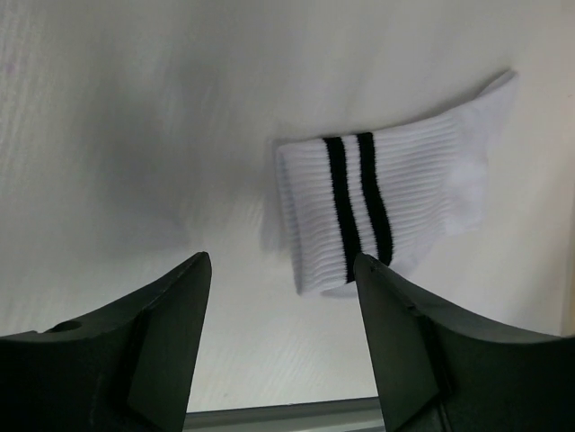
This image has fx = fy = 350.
In the real scene, point x=87, y=337 and the sock near x=413, y=180 are separated by 18 centimeters, point to point.
In the real scene, point x=474, y=195 and point x=321, y=372 are separated by 16 centimeters, point to point.
In the real scene, point x=321, y=119 and point x=282, y=35 are separated by 4 centimeters, point to point.
In the real scene, point x=337, y=170 and point x=174, y=22 are separated by 9 centimeters, point to point.
As far as I can tell, the sock near x=413, y=180 is 20 centimeters from the camera.
Point x=474, y=195 sits 23 centimeters from the camera.
The depth of point x=321, y=372 exceeds that of point x=321, y=119 by 8 centimeters.
From the viewpoint of this photo, point x=282, y=35 is 14 centimeters away.
